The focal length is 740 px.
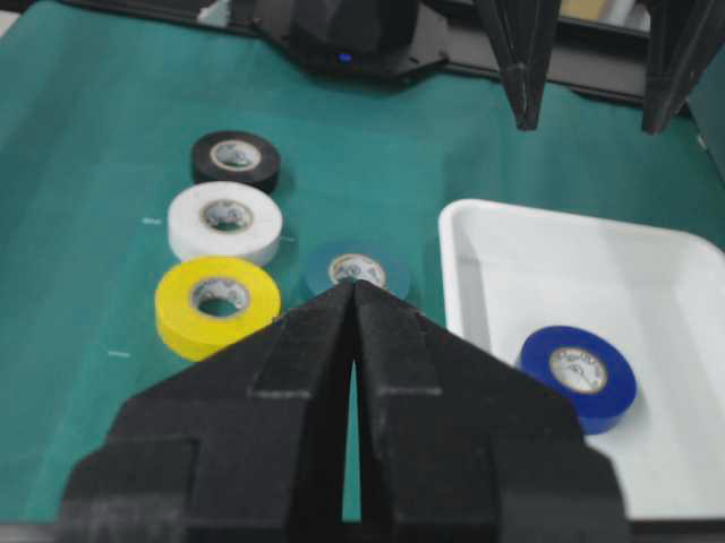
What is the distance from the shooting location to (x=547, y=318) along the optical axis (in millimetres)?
522

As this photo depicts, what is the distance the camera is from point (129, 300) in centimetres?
46.9

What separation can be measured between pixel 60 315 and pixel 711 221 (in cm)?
54.0

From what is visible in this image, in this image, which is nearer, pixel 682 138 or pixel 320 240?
pixel 320 240

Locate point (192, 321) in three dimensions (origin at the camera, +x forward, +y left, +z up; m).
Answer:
(0.434, 0.098, -0.024)

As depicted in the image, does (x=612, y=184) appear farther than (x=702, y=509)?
Yes

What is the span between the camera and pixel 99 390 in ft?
1.37

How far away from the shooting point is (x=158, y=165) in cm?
57.1

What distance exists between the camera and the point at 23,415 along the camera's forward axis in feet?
1.31

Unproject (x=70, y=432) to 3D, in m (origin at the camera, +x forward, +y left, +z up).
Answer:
(0.396, 0.155, -0.082)

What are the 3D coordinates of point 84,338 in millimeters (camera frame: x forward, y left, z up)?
(442, 165, -34)

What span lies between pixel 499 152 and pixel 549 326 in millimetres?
229

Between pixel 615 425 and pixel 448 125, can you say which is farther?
pixel 448 125

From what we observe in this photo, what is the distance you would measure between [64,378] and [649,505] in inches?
13.58

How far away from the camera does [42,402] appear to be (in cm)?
40.7

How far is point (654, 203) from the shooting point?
0.66 metres

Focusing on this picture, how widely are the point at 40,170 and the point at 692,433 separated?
1.606 ft

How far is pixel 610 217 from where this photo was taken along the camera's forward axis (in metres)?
0.63

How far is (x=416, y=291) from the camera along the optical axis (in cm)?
51.9

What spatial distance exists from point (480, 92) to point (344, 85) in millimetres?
141

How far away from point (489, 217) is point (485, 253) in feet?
0.09
